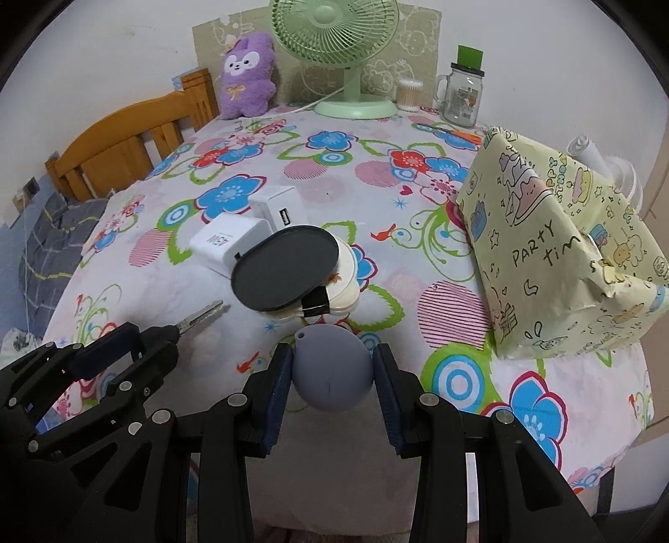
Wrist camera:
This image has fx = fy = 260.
The difference in camera distance, the spot at (155, 257) minus the grey ball located at (333, 370), is 10.1cm.
The spot at (370, 462) has a depth from the camera of 11.4cm.
The spot at (548, 337) lies at roughly 10.0cm from the camera.
From the lens, the spot at (514, 145) is about 15.0cm away.
The spot at (234, 471) sits 4.8cm from the camera.
The z-distance from the camera to the spot at (293, 66) is 44.4cm.
